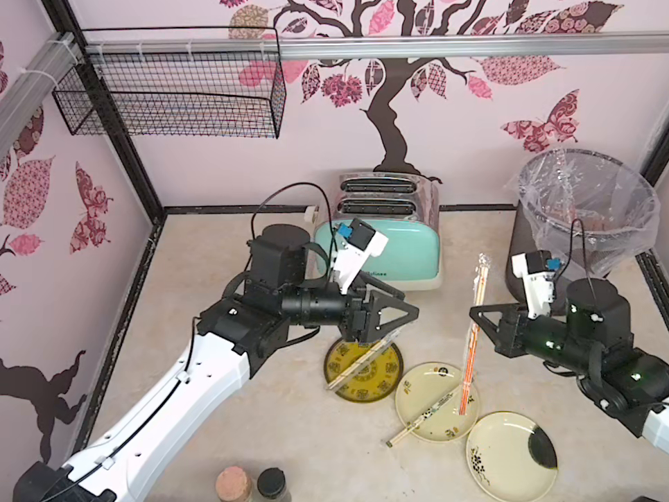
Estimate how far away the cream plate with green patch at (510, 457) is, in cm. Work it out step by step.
Physical size ≈ 15.4 cm
Opposite edges: (464, 457), (557, 457)
Apparent size = 557 - 464 = 93 px
Focal length ≈ 500 px
Distance from the camera = focal length × physical size / apparent size = 500 × 15.4 / 93 = 82.8 cm
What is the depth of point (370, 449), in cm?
86.9
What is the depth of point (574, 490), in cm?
82.7
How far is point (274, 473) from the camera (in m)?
0.745
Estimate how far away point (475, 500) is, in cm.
81.7
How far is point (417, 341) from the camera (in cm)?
102.2
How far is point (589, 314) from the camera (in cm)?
57.9
